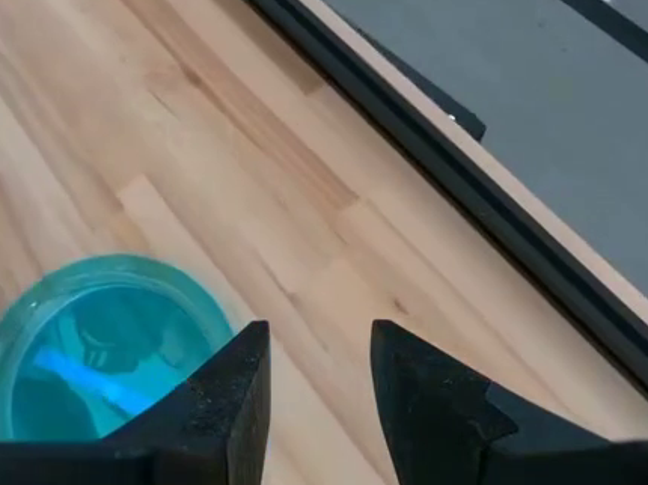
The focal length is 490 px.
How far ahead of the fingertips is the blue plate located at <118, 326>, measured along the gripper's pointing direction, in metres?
0.160 metres
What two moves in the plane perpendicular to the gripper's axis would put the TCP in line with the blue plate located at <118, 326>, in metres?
0.107 metres to the left and 0.087 metres down
